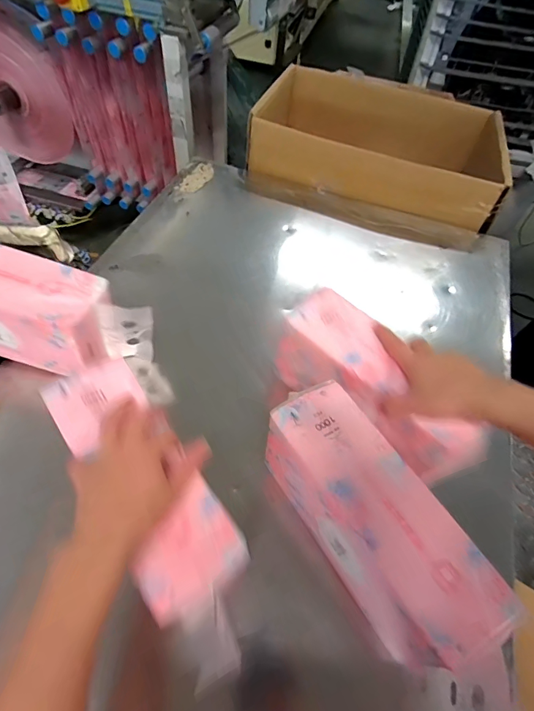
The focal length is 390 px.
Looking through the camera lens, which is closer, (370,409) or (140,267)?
(370,409)

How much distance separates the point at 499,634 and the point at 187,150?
1382 millimetres

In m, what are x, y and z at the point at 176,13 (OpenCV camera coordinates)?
(-0.238, -0.894, 1.025)

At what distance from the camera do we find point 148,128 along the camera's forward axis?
138.9 centimetres

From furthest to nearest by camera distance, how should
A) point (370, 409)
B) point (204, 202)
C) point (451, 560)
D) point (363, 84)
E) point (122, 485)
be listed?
point (363, 84) > point (204, 202) > point (370, 409) > point (451, 560) > point (122, 485)

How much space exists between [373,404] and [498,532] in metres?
0.225

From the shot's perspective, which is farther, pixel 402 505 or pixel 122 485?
pixel 402 505

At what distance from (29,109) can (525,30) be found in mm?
1737

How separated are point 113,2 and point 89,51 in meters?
0.201

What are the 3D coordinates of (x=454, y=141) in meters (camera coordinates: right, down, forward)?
(0.473, -0.539, 0.989)

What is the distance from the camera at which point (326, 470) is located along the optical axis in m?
0.379

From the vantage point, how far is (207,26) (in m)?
1.104

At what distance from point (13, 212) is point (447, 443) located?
194.7cm

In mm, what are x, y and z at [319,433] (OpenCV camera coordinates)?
(54, 80, 402)

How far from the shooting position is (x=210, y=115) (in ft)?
4.930

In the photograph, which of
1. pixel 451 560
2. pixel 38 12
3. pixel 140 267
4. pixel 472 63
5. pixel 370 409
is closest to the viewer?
pixel 451 560

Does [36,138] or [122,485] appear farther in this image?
[36,138]

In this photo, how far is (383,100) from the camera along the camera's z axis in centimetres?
99.1

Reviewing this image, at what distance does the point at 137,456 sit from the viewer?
0.327 m

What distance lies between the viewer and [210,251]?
751mm

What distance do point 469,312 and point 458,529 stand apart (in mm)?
439

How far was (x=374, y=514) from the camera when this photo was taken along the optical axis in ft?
1.174

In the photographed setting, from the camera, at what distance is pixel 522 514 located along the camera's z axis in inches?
32.83
